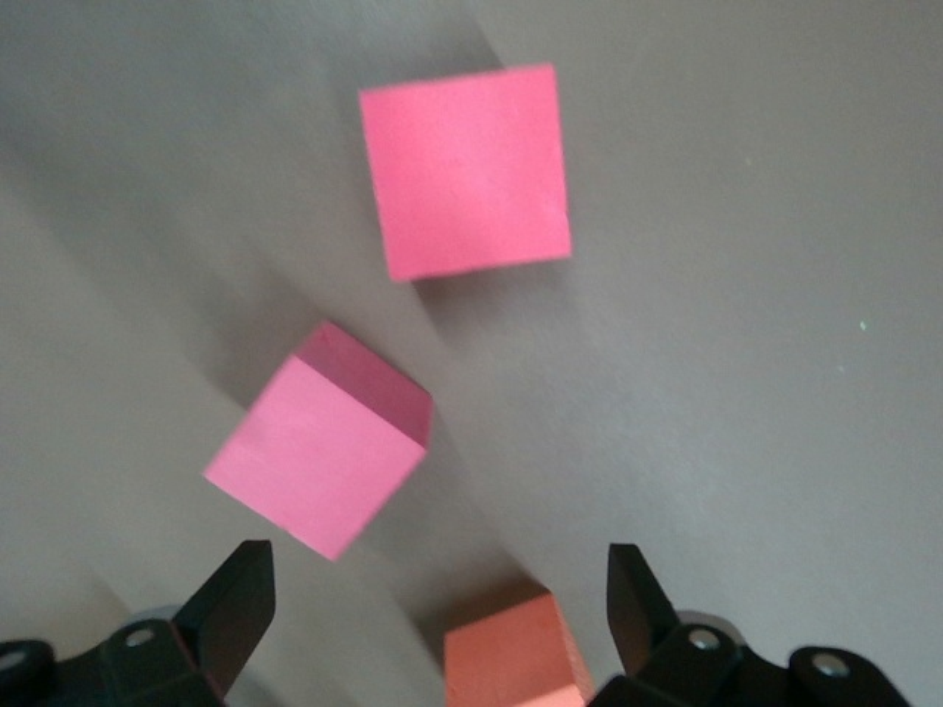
need width of the pink block near (x=332, y=435)
60 millimetres

What depth does the camera see the pink block near (x=332, y=435) at?
206 millimetres

Guess how far the orange block near (x=519, y=659) is from the lens.
267 millimetres

